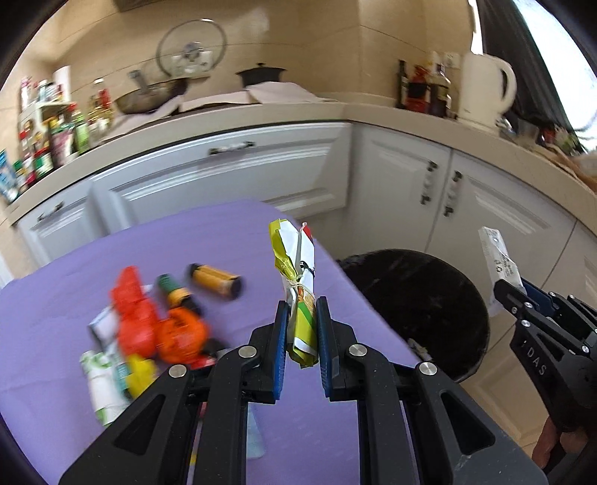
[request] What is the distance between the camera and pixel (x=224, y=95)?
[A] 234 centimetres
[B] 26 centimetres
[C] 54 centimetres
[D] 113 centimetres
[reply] C
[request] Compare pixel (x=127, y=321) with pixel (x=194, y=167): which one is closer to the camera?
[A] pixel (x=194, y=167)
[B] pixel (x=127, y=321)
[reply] B
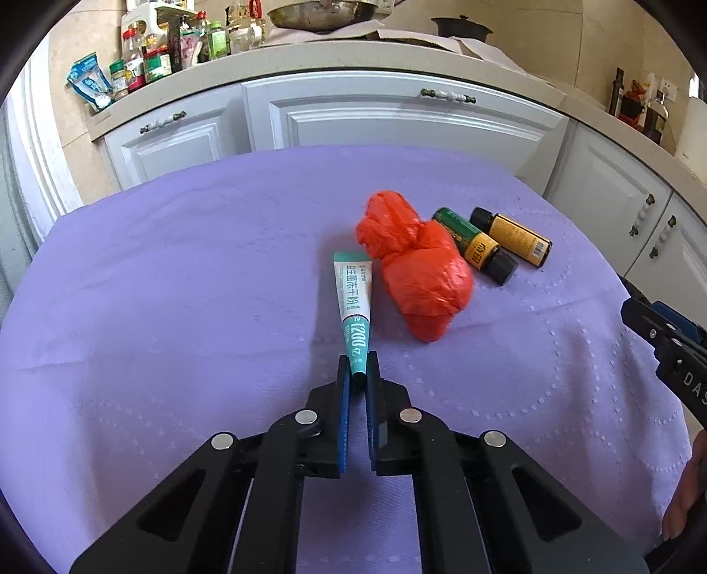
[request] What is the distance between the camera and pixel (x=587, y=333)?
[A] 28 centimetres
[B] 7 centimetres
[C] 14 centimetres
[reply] C
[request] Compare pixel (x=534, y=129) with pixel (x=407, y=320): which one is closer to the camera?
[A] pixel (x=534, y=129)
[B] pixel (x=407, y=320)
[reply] B
